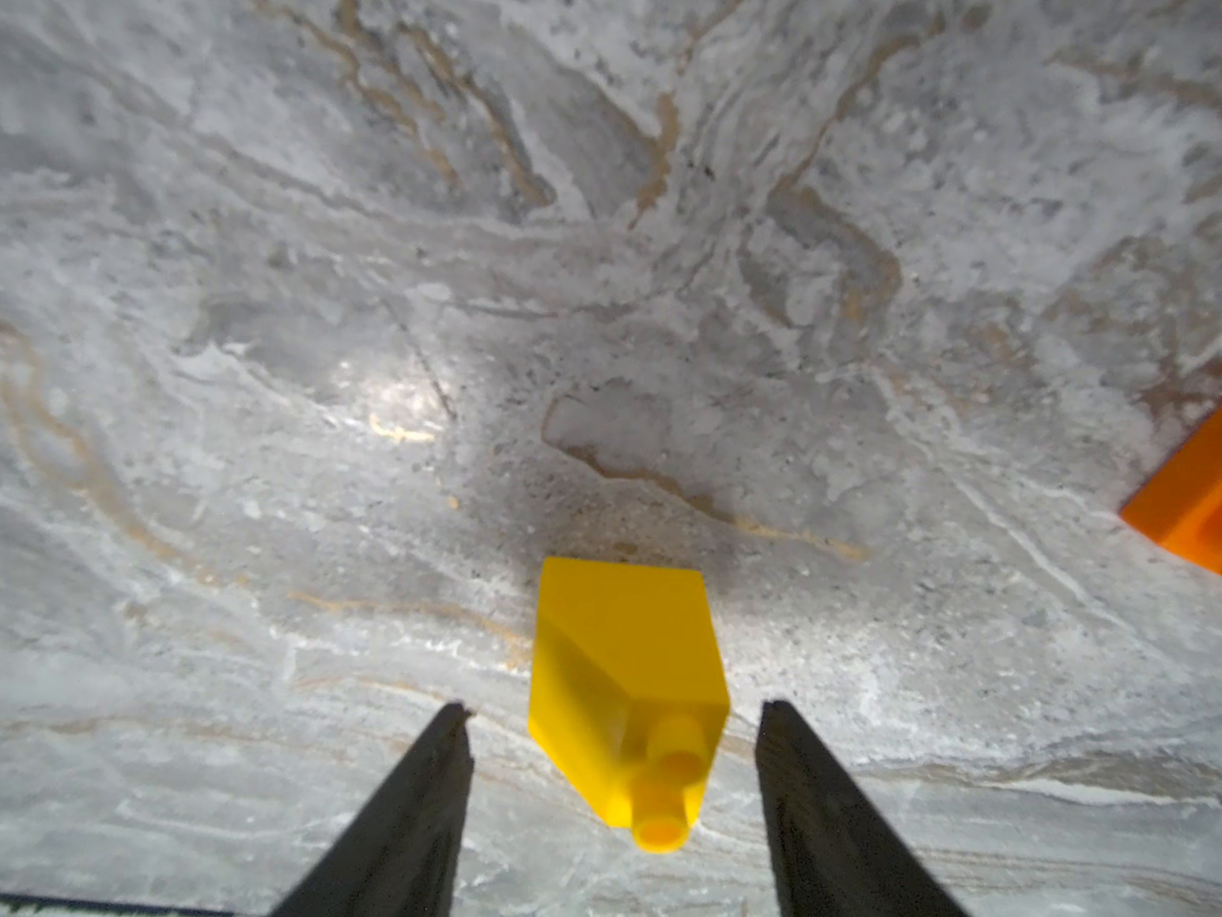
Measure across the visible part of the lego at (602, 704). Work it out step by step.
Real span ~ 3.2 cm
Edges: (531, 698), (726, 716)
Span in the image = sqrt((726 - 531)**2 + (716 - 698)**2) = 196 px
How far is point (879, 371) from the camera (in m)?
0.090
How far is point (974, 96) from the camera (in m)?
0.074
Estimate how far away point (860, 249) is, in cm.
8.2
